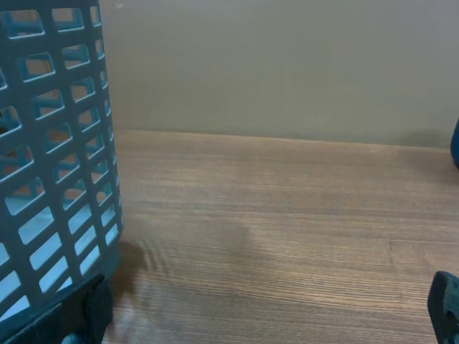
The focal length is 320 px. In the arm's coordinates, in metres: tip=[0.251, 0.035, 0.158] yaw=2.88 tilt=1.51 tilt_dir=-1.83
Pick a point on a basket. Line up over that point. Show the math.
Basket: pixel (36, 140)
Going straight down, the gripper lands: below the picture
Error right in the picture ~ -0.138 m
Error up in the picture ~ 0.105 m
Picture right, in the arm's axes = (cos(yaw), sin(yaw)) = (cos(2.88), sin(2.88)) = (-0.966, 0.259)
Picture up, in the arm's axes = (-sin(yaw), cos(yaw)) = (-0.259, -0.966)
Move = error right * picture right + error up * picture up = -0.138 * (-0.966, 0.259) + 0.105 * (-0.259, -0.966) = (0.106, -0.137) m
Goal = tip + move = (0.251, 0.035) + (0.106, -0.137) = (0.357, -0.102) m
Length of the move = sqrt(0.106**2 + (-0.137)**2) = 0.173 m
Lined up before the move (within 0.02 m)? 0.173 >= 0.02, so no
